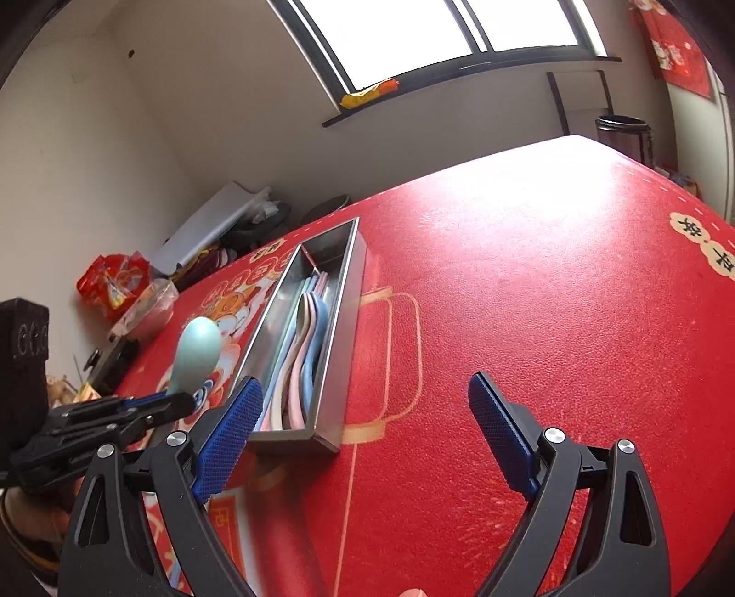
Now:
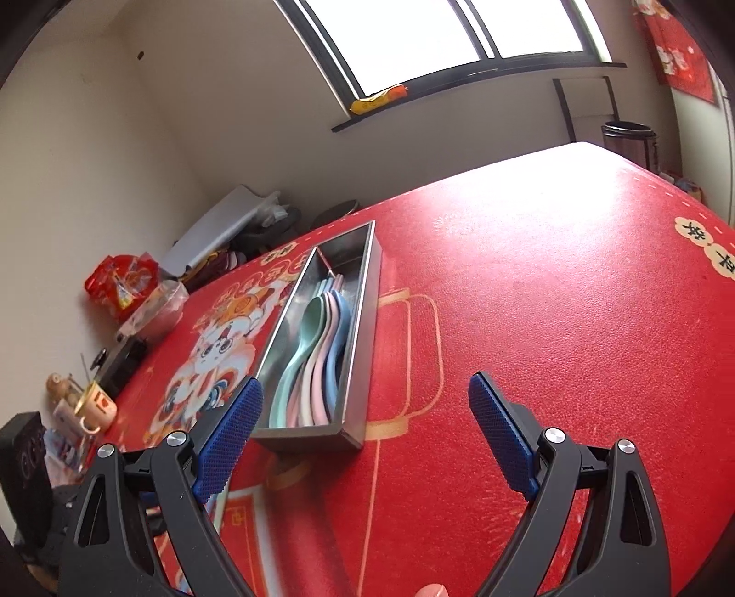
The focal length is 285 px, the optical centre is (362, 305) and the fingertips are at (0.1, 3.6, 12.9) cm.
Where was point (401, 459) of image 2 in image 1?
[377, 465]
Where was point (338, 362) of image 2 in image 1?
[315, 364]
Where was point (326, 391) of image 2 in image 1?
[303, 394]
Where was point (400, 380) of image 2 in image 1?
[379, 382]
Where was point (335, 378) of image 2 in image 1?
[311, 380]
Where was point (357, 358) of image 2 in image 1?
[333, 360]
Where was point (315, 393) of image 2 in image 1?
[293, 396]
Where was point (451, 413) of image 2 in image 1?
[429, 417]
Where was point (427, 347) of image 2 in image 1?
[407, 348]
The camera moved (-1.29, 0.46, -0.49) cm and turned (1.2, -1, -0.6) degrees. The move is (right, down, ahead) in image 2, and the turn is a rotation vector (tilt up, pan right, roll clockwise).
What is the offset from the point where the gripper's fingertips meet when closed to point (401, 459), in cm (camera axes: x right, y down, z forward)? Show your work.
Match in image 1: (377, 465)
Lens distortion: too large to triangulate
Depth: about 15.3 cm
Right of the camera: about 2.4 cm
Down from the camera: about 9.4 cm
From the fingertips = (right, down, depth) - fingertips = (2.4, 9.4, 15.3) - (0.1, 3.6, 12.9) = (2.3, 5.8, 2.4) cm
Would closing now pinch that exact spot? no
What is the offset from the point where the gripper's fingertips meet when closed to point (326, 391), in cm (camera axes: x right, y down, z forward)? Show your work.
Match in image 1: (303, 394)
Lens distortion: too large to triangulate
Depth: about 19.9 cm
Right of the camera: about -2.6 cm
Down from the camera: about 6.3 cm
From the fingertips = (right, down, depth) - fingertips = (-2.6, 6.3, 19.9) - (0.1, 3.6, 12.9) = (-2.7, 2.7, 7.0) cm
Would closing now pinch that exact spot? no
